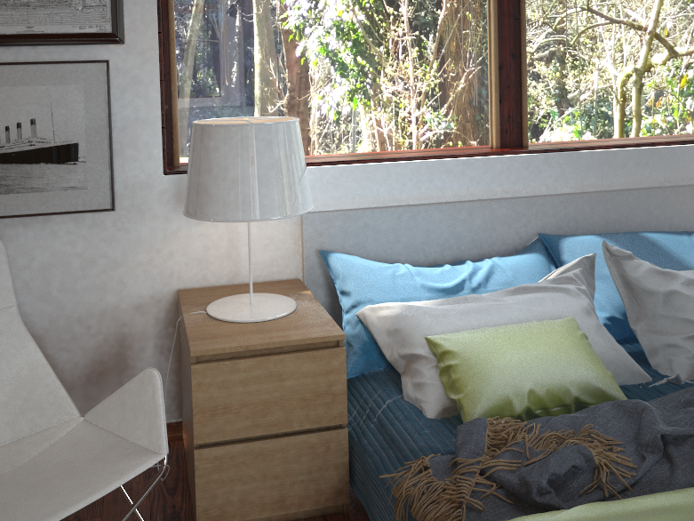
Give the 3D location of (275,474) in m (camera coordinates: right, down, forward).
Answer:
(-0.20, 0.57, 2.28)

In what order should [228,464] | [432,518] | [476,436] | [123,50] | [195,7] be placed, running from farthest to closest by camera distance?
[195,7] > [123,50] > [228,464] > [476,436] > [432,518]

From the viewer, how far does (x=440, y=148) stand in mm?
3021

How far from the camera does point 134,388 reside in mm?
2132

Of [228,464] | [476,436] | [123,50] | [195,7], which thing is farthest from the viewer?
[195,7]

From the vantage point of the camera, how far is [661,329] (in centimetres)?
256

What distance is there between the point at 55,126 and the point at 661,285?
202cm

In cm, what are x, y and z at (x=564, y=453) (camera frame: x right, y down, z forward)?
(47, 40, 180)

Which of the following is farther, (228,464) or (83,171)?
(83,171)

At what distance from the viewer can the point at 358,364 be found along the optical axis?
8.27 feet

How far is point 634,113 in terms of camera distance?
10.6ft

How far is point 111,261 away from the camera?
265 centimetres

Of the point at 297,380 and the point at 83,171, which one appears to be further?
the point at 83,171

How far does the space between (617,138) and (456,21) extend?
2.82 ft

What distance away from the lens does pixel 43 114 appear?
2.44 meters

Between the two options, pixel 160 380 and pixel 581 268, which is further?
pixel 581 268

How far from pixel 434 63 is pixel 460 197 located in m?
0.53

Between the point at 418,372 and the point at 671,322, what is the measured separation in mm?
840

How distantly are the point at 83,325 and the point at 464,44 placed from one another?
1.73 m

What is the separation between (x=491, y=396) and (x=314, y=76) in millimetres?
1323

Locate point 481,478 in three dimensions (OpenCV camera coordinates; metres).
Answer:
(0.29, 0.47, 1.86)

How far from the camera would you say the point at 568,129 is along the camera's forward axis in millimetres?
3151

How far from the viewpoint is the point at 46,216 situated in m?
2.55
